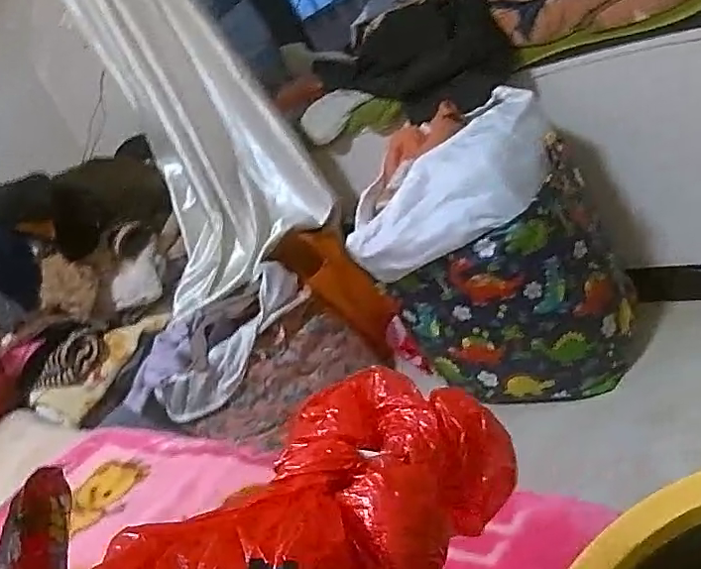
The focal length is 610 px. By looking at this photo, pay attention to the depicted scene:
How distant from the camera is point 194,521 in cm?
13.0

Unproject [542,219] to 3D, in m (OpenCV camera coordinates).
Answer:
(0.363, -0.135, 1.118)

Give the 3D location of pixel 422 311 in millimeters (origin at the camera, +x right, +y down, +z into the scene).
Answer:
(155, 56, 1305)

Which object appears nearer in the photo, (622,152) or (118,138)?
(622,152)

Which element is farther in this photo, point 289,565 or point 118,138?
point 118,138

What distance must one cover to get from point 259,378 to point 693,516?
4.141 ft

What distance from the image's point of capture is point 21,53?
8.073ft

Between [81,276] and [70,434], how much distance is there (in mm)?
750

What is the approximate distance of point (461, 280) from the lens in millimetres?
1183

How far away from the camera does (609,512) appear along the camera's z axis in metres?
0.377

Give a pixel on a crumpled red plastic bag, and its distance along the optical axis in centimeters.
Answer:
(334, 532), 13.3 centimeters

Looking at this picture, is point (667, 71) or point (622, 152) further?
point (622, 152)

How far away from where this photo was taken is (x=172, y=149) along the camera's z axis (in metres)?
1.925

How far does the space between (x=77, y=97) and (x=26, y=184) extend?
36.63 inches

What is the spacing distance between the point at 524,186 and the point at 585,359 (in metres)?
0.379

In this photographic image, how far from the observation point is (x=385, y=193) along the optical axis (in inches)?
49.62

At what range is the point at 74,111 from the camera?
2487mm

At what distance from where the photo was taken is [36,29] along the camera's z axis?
2.354 meters
